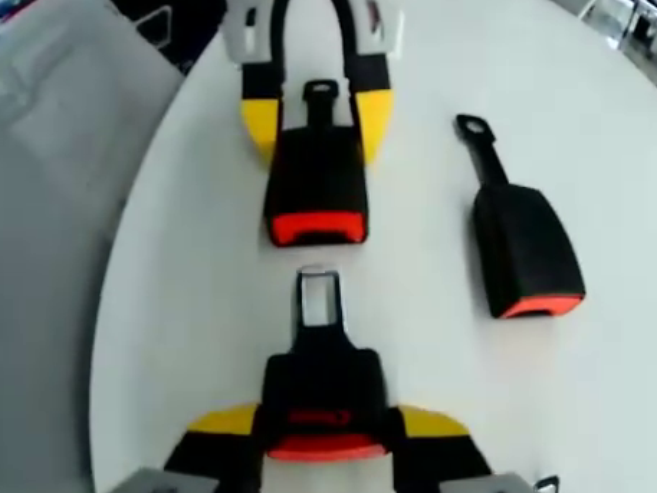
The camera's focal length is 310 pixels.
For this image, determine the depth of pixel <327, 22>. Around 32.7 centimetres.
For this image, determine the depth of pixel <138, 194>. Around 19.1 centimetres.
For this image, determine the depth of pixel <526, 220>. Around 13.0 centimetres.
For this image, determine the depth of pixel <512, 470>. Around 9.6 centimetres.
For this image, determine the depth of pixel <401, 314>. Around 14.0 centimetres.
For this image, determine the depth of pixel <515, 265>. Around 11.7 centimetres.
